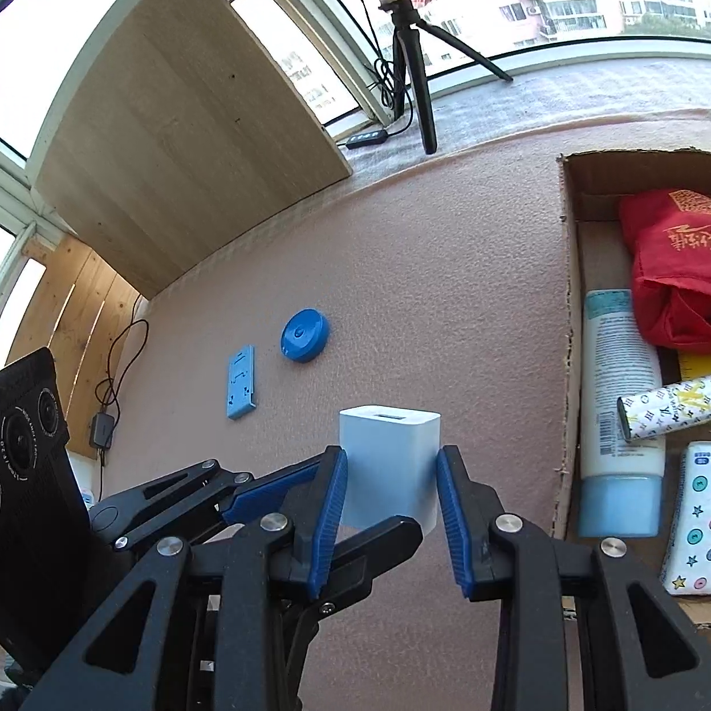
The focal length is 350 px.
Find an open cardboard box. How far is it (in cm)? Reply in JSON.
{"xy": [568, 311], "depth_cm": 14.7}
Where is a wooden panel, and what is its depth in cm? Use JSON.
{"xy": [171, 135], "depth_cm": 34.3}
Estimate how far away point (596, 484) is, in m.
0.139
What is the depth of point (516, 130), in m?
0.304
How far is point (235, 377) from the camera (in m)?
0.349
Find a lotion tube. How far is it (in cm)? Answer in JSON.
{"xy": [617, 403], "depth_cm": 14.1}
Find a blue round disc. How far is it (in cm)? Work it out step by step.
Location: (305, 334)
Endpoints: (291, 360), (319, 311)
Apparent size = √((319 − 291)² + (360 − 311)²) = 56 px
Physical size ≈ 5.0 cm
Distance from the camera = focal length × physical size ÷ apparent size = 350 × 5.0 ÷ 56 = 31.2 cm
